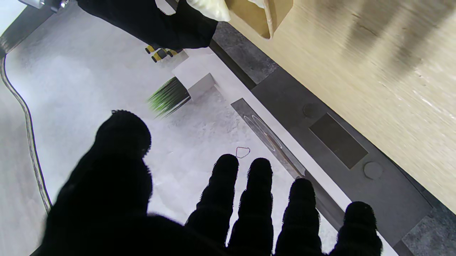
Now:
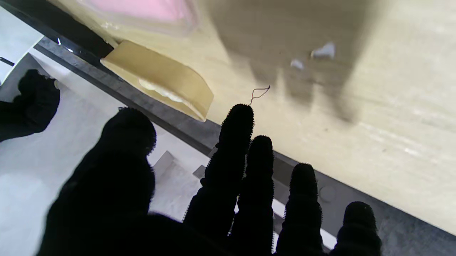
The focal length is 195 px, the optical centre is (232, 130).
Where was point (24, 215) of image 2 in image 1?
[70, 99]
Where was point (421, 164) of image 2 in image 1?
out of view
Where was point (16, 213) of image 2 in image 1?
[64, 95]
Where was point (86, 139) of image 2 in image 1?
[131, 39]
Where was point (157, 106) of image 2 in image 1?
hidden
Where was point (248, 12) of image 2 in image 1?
out of view
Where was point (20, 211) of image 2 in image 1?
[67, 94]
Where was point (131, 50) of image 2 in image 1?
out of view
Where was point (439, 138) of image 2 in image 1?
out of view
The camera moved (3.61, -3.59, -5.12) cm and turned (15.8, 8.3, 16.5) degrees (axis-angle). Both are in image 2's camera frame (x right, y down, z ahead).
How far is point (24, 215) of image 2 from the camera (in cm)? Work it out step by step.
Match in image 1: (70, 99)
Lens distortion: too large to triangulate
Estimated depth: about 59.9 cm
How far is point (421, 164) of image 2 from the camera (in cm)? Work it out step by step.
Match in image 1: out of view, so can't triangulate
Estimated depth: about 18.4 cm
